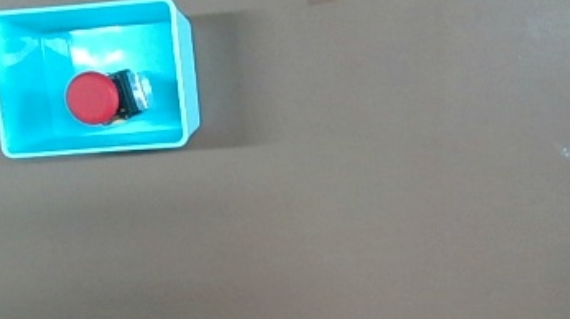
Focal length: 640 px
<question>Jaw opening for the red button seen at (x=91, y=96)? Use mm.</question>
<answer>I'd put it at 38 millimetres.</answer>
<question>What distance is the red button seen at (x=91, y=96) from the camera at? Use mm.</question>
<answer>The camera is 462 millimetres from the red button seen at (x=91, y=96).</answer>
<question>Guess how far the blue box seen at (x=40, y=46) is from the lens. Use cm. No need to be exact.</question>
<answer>That's 53 centimetres.</answer>
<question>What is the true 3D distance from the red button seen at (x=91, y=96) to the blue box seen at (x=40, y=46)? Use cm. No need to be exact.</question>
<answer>It's about 11 centimetres.</answer>
